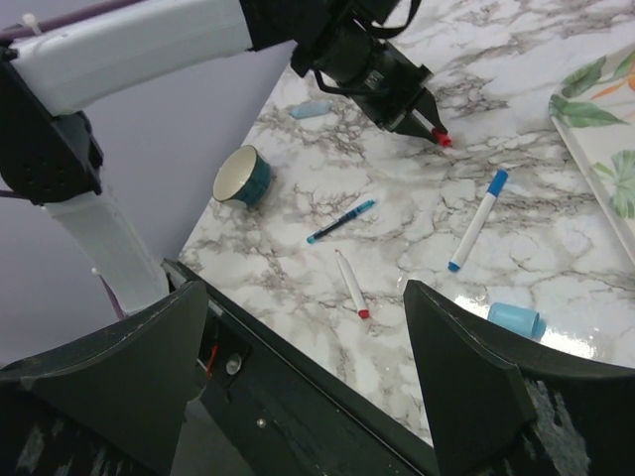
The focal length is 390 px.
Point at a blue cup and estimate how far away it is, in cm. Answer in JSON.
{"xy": [243, 178], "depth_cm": 66.3}
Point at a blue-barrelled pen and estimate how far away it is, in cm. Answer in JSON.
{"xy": [358, 210], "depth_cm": 53.7}
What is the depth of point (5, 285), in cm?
67.4
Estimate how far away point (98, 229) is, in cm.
41.2
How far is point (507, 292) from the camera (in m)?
0.37
